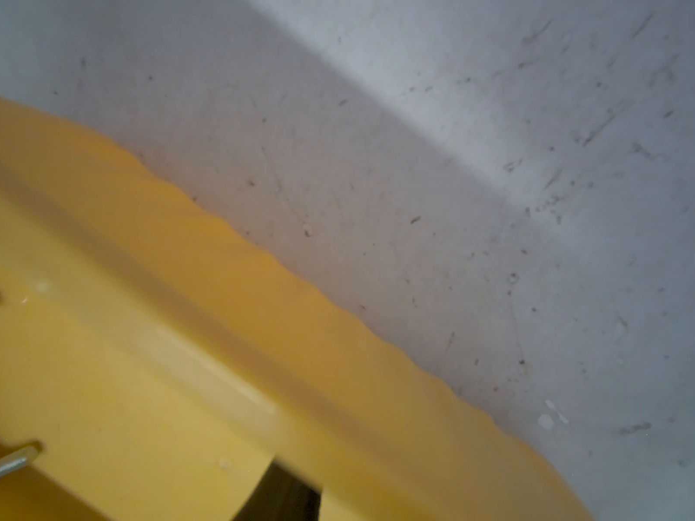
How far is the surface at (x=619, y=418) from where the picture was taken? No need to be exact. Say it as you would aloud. nine centimetres
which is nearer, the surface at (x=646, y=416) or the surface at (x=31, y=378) the surface at (x=646, y=416)
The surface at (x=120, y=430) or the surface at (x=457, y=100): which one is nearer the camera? the surface at (x=457, y=100)
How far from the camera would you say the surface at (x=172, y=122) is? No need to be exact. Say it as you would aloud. nine centimetres
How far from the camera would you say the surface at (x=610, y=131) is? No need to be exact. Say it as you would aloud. eight centimetres
